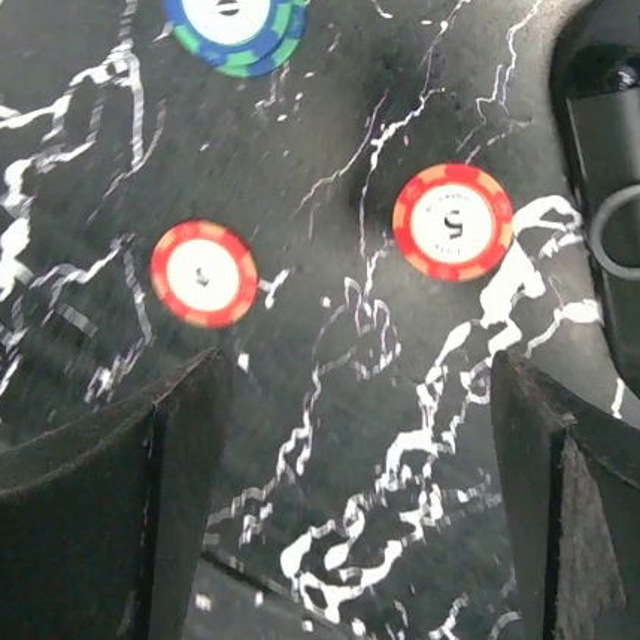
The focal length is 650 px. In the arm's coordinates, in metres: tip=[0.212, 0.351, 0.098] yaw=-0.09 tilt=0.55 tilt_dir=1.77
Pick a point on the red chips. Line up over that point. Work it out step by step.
Red chips: pixel (454, 221)
Spot straight below the gripper: (404, 262)
Error right in the image ~ 0.017 m
Error up in the image ~ 0.016 m
Image right, in the arm's axes = (cos(yaw), sin(yaw)) = (cos(-0.09), sin(-0.09)) = (0.996, -0.090)
Image up, in the arm's axes = (-sin(yaw), cos(yaw)) = (0.090, 0.996)
Move = error right * image right + error up * image up = 0.017 * (0.996, -0.090) + 0.016 * (0.090, 0.996) = (0.018, 0.014) m
Goal = tip + move = (0.212, 0.351) + (0.018, 0.014) = (0.230, 0.365) m
Length of the move = sqrt(0.018**2 + 0.014**2) = 0.023 m
Lined up already (within 0.02 m)? 0.023 >= 0.02, so no
